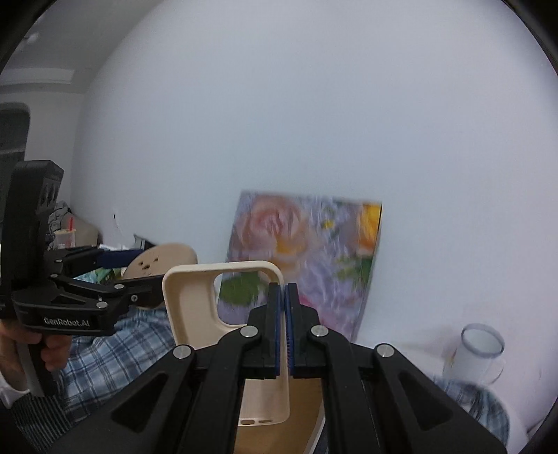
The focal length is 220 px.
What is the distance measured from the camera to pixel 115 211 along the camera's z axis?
2.761 feet

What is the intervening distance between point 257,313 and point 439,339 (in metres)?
0.488

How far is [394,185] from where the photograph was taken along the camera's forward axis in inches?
14.01

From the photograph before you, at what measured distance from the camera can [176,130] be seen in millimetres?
574

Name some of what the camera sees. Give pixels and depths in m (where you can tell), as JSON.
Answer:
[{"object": "white mug", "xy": [478, 348]}, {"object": "cream phone case", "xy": [195, 307], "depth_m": 0.134}]

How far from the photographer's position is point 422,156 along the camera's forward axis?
0.322 meters

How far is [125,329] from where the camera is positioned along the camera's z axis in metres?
0.323

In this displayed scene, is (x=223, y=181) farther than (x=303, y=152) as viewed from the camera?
Yes

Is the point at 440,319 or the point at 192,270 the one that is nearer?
the point at 192,270

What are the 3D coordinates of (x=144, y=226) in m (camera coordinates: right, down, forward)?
(-0.514, -0.028, 0.712)

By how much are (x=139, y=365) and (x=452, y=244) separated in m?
0.621

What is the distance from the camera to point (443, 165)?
30.5 cm

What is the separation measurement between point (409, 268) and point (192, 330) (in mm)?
394

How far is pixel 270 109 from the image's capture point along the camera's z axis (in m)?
0.436

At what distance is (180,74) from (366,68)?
60.9 centimetres

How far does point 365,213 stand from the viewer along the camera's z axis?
1.122 feet

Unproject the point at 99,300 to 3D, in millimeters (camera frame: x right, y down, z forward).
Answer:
(-108, 40, 91)

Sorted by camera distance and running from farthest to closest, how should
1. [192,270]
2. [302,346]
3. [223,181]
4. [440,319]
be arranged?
1. [223,181]
2. [440,319]
3. [192,270]
4. [302,346]
